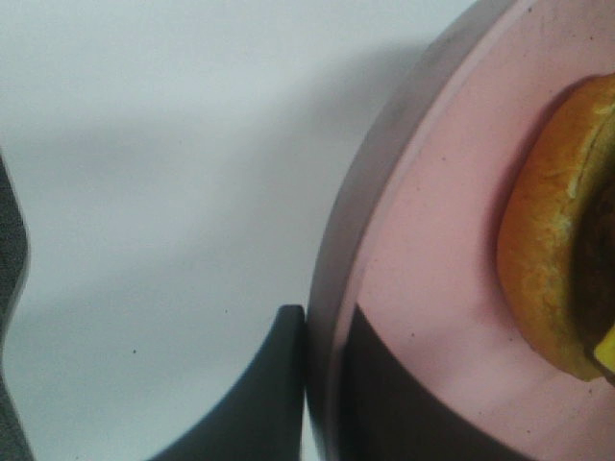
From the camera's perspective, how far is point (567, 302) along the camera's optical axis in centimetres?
13.4

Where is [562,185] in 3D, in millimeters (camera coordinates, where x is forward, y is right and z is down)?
(131, 69, -7)

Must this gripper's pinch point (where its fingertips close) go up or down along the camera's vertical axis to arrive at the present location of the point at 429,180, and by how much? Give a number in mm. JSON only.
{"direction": "up", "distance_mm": 40}

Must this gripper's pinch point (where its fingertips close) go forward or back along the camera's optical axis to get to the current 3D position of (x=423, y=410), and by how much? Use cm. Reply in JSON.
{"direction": "back", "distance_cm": 4.6}

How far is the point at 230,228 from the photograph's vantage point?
22.7 centimetres

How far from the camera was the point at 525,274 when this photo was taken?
5.39 inches

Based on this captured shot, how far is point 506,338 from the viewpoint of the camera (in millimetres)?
150

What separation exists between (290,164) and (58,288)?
0.11 m

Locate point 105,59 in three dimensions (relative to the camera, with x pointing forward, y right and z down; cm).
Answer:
(18.0, -7.5, -5.7)

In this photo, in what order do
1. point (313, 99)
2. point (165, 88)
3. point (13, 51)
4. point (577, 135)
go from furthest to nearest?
point (313, 99)
point (165, 88)
point (13, 51)
point (577, 135)

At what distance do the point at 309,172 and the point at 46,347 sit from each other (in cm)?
13.8

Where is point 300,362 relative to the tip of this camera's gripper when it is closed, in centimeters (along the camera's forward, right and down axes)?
(-2.5, -0.2, -0.2)

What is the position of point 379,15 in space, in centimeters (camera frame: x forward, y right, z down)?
(22.9, 3.4, -9.4)

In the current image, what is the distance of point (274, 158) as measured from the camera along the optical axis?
0.23 meters

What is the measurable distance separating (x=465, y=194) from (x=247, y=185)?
0.383 ft

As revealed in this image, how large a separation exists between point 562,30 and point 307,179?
13.7 cm

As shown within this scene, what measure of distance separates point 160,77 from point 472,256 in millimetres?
135

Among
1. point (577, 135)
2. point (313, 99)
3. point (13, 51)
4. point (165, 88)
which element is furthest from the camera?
point (313, 99)

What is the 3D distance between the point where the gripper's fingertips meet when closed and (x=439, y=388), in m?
0.05

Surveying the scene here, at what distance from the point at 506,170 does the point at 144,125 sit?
136mm

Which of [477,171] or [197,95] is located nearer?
[477,171]

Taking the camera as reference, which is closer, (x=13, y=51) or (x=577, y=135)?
(x=577, y=135)

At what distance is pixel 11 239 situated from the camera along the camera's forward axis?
182 millimetres

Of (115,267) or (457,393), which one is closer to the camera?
(457,393)

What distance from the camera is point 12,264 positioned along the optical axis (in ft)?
0.61

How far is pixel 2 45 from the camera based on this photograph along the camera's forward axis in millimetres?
163

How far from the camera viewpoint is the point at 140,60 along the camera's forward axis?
7.31 inches
